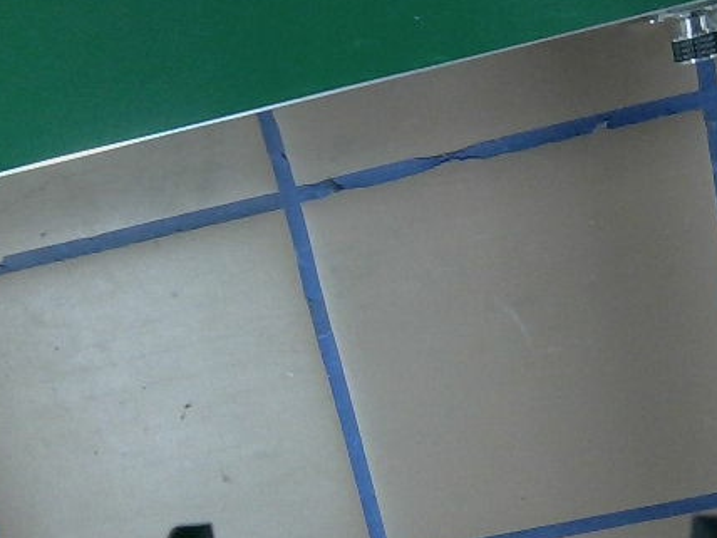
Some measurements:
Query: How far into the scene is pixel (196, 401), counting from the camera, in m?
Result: Seen from the camera, pixel (196, 401) lies at a depth of 0.483 meters.
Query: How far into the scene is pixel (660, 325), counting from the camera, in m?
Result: Seen from the camera, pixel (660, 325) lies at a depth of 0.448 meters.
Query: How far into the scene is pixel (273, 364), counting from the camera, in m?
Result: Seen from the camera, pixel (273, 364) lies at a depth of 0.473 meters.
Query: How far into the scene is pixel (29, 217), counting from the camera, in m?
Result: Seen from the camera, pixel (29, 217) lies at a depth of 0.464 meters.
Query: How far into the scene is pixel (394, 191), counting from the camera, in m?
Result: Seen from the camera, pixel (394, 191) lies at a depth of 0.443 meters.
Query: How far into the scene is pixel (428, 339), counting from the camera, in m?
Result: Seen from the camera, pixel (428, 339) lies at a depth of 0.461 meters.
